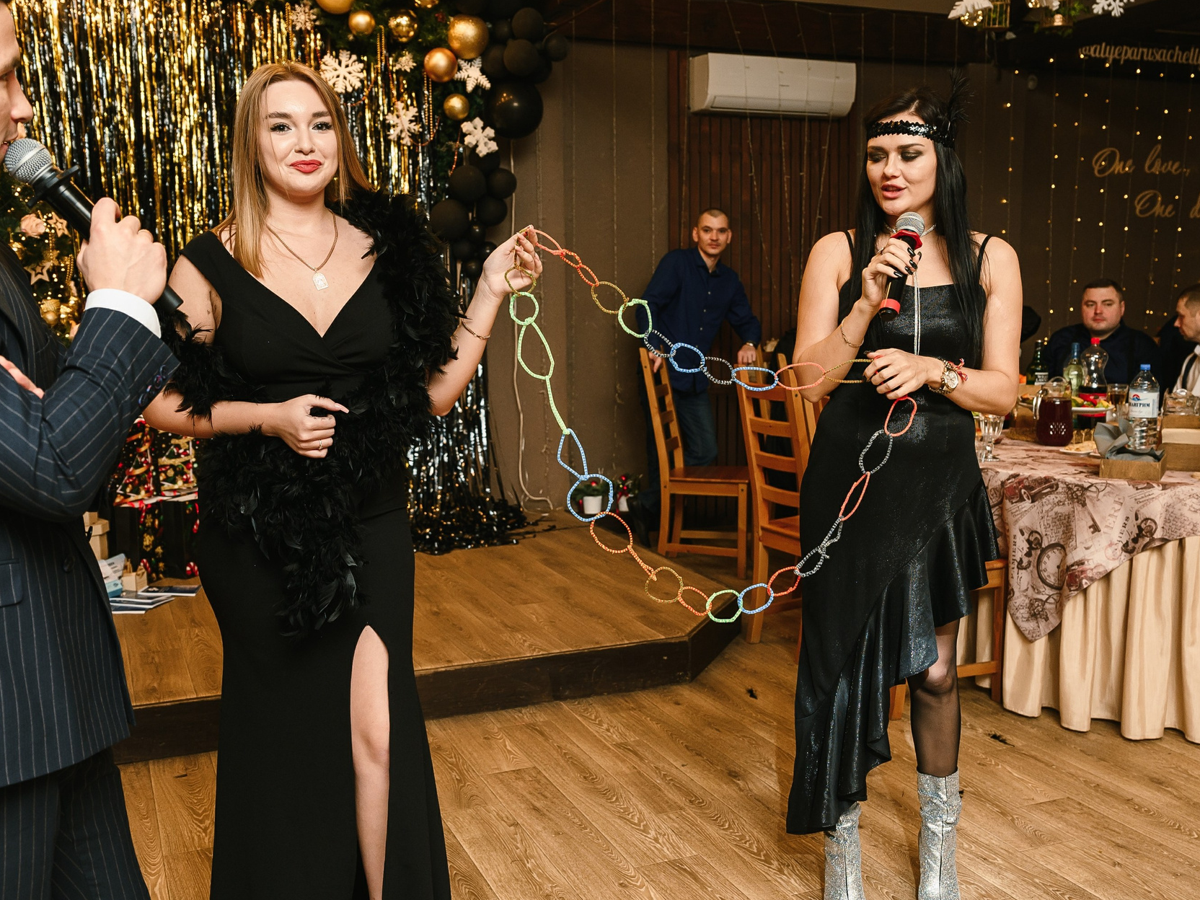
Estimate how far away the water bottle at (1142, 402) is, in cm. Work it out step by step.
Opposite edges: (1144, 364), (1144, 450)
Physical size ≈ 29.3 cm
Size in the image = 450 − 364 = 86 px
Focal length ≈ 1230 px
Distance = focal length × physical size ÷ size in the image = 1230 × 29.3 ÷ 86 = 419.1 cm
